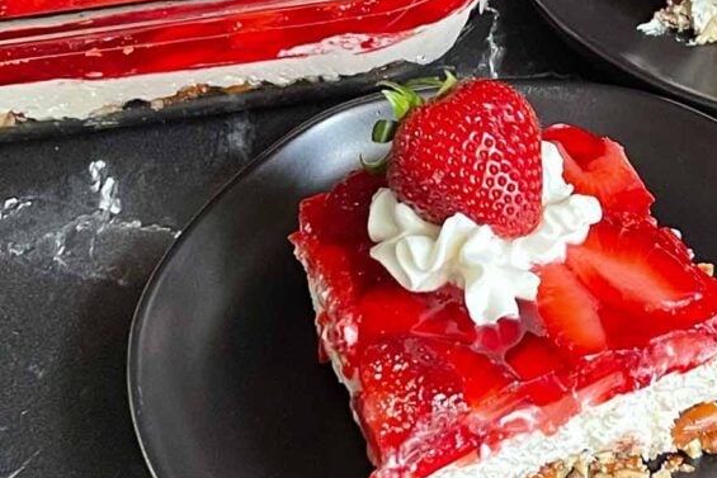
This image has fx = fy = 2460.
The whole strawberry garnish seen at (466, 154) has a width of 33 millimetres.
